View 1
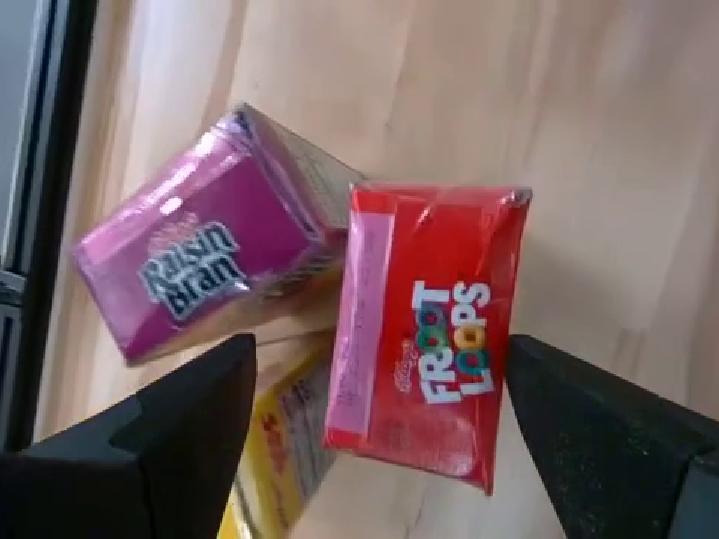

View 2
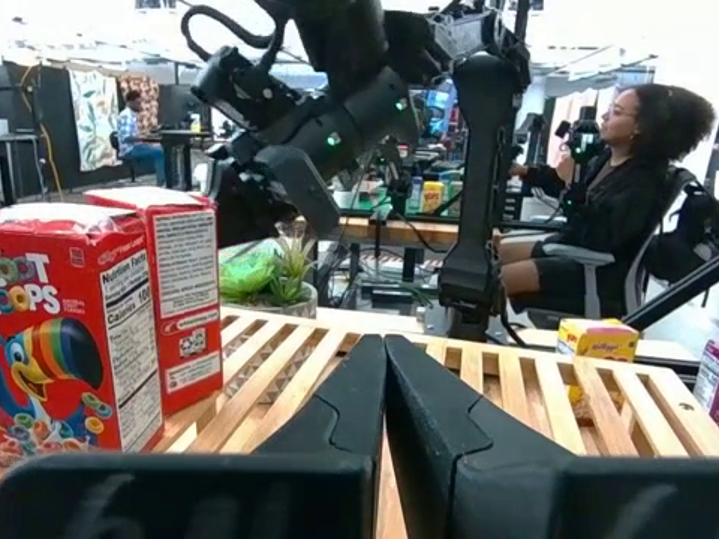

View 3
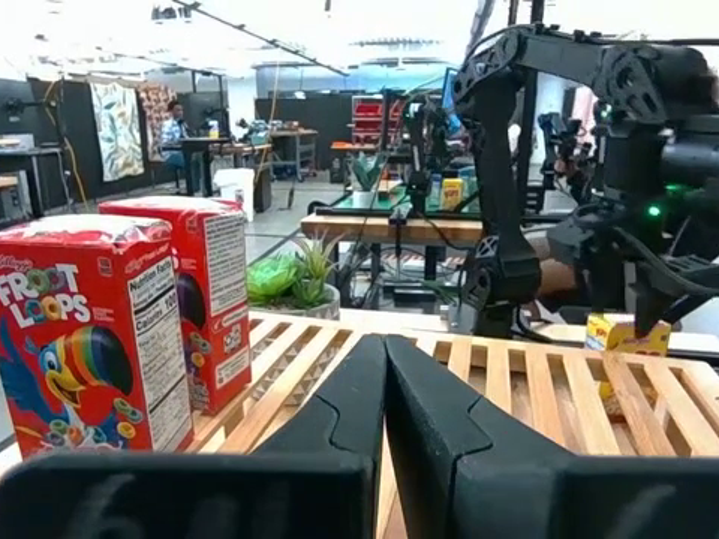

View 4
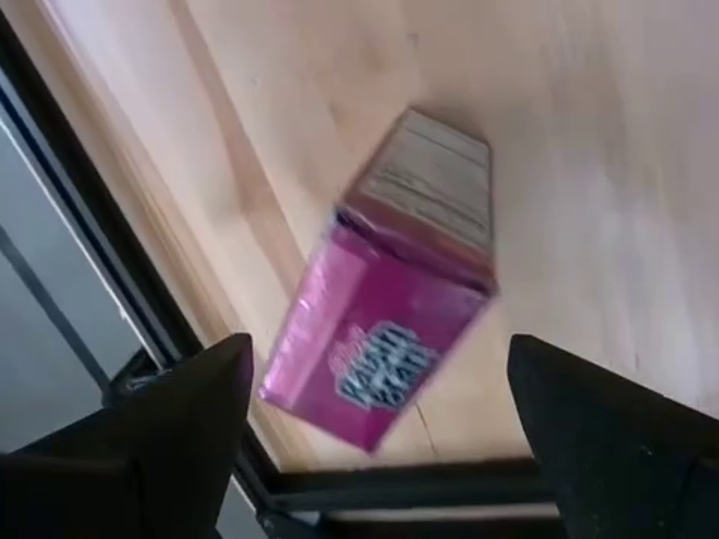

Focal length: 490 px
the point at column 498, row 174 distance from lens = 21.6 cm
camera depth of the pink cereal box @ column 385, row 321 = 12.1 cm
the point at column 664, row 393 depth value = 24.4 cm
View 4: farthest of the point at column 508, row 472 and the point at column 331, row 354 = The point at column 508, row 472
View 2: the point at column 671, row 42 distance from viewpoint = 389.4 cm
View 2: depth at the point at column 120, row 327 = 20.3 cm
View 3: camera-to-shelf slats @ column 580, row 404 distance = 31.5 cm
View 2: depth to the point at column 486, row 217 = 62.8 cm
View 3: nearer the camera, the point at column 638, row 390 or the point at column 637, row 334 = The point at column 638, row 390
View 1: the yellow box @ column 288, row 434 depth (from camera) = 14.9 cm
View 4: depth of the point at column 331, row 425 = 14.1 cm
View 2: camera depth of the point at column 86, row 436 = 21.4 cm
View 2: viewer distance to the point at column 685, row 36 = 385.6 cm
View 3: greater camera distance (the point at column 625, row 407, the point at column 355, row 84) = The point at column 355, row 84
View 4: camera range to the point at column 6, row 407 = 173.4 cm
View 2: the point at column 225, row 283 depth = 56.3 cm
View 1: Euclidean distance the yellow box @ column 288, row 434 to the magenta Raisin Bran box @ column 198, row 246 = 6.4 cm
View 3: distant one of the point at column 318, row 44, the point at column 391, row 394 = The point at column 318, row 44
